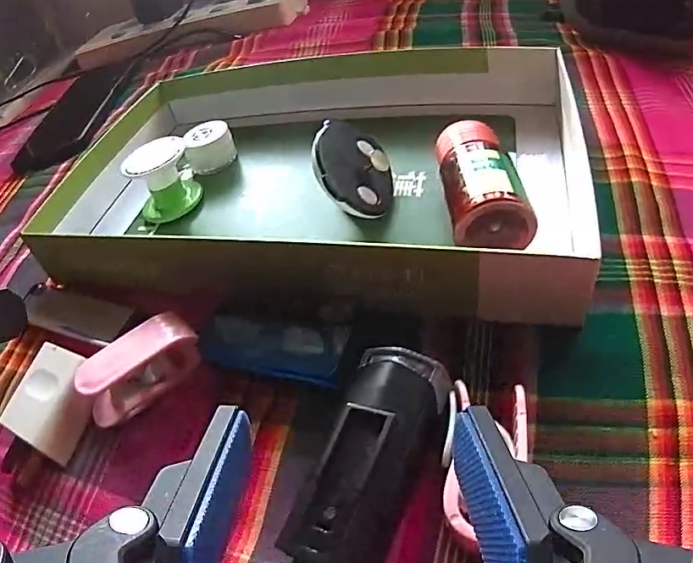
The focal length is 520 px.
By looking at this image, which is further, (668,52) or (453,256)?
(668,52)

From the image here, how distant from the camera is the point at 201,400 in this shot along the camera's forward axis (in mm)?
178

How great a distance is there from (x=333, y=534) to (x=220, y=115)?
26.5cm

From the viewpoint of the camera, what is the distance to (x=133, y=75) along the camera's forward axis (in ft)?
1.407

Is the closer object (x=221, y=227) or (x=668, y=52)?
(x=221, y=227)

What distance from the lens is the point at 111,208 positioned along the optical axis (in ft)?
0.893

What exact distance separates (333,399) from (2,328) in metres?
0.120

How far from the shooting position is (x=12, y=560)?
65 millimetres

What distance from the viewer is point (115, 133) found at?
273 millimetres

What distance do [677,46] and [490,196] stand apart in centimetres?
24.8

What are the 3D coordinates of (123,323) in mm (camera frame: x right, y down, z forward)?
(-91, 17, 198)

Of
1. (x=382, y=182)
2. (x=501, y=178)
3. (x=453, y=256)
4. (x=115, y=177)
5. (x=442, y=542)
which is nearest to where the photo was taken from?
(x=442, y=542)

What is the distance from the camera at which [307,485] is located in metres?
0.133

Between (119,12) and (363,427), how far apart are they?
659 mm

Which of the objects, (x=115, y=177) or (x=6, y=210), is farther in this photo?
(x=6, y=210)

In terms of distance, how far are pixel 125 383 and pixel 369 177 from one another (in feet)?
0.420

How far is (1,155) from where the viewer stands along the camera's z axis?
1.293ft

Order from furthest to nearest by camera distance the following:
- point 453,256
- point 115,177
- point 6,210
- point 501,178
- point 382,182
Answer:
point 6,210
point 115,177
point 382,182
point 501,178
point 453,256

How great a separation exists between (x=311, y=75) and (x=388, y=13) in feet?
0.619

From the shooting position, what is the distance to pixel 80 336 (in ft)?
0.659

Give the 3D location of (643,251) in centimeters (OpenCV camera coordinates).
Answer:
(11.9, -1.2, 18.5)

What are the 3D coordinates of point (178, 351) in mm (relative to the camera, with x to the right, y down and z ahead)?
(-60, 25, 179)

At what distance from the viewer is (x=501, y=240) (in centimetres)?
18.2
